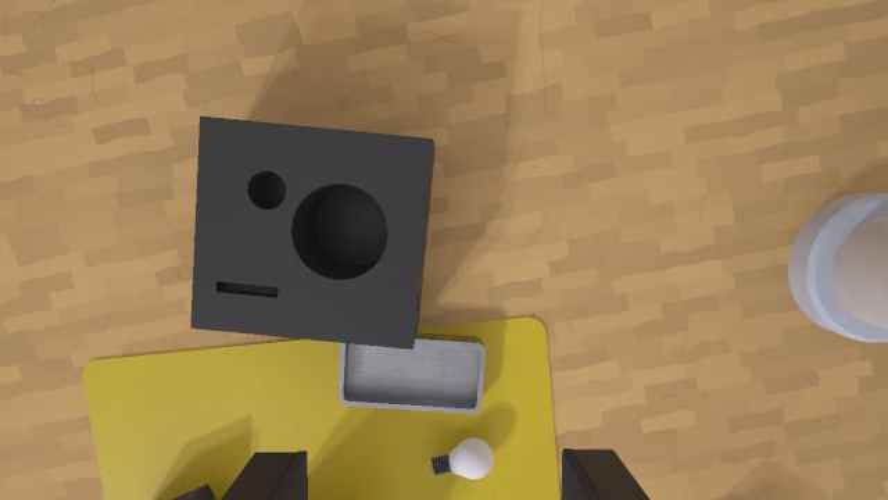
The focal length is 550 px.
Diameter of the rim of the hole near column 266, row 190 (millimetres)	20
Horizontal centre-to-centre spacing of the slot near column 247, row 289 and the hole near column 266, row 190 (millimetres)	54
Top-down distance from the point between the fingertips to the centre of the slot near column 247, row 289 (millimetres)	106
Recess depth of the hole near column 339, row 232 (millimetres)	54
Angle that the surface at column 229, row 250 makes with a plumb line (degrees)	90
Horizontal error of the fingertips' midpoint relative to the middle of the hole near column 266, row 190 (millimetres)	117
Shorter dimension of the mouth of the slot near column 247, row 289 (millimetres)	6
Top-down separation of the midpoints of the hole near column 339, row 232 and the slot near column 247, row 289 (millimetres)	59
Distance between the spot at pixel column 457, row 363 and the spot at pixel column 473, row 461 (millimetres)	60
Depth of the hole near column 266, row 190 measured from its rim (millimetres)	26
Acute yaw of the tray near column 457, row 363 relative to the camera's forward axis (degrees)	90
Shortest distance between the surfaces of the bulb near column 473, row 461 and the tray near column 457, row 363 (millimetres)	18
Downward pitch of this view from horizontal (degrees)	83
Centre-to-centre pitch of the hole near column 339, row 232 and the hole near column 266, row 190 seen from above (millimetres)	43
